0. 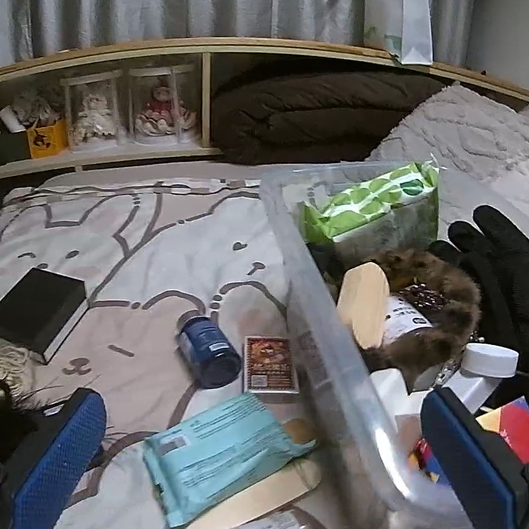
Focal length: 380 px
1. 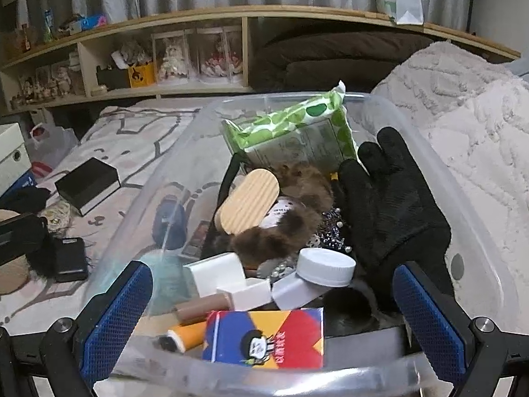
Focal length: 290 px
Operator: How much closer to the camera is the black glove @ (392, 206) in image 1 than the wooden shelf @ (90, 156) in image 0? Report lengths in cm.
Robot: 64.6 centimeters
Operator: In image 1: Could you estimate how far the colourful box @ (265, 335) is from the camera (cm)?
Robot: 18.0 centimeters
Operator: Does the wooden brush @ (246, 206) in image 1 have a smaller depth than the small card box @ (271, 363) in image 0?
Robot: yes
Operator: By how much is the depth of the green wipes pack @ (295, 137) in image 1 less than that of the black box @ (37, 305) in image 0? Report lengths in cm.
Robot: 5.8 centimeters
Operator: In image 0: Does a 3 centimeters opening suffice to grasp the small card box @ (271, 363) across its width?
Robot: no
